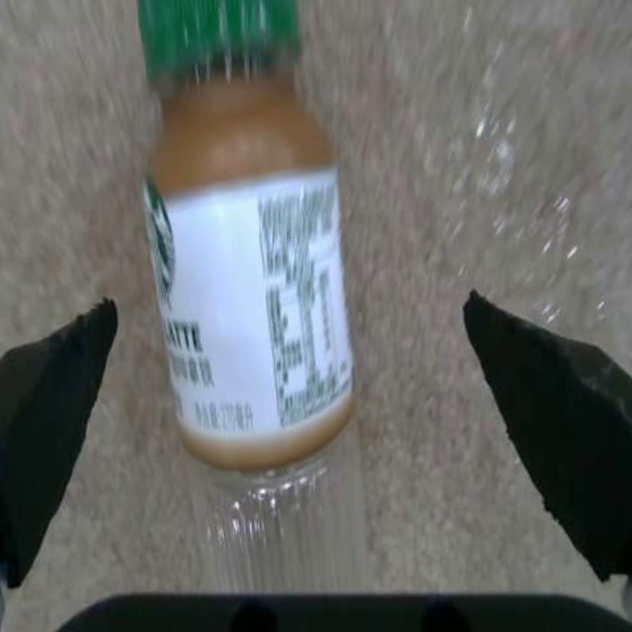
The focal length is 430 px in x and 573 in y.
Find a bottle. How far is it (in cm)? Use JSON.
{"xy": [241, 200], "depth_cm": 9.9}
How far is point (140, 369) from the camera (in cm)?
14.9
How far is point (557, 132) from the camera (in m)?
0.137
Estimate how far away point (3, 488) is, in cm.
7.4
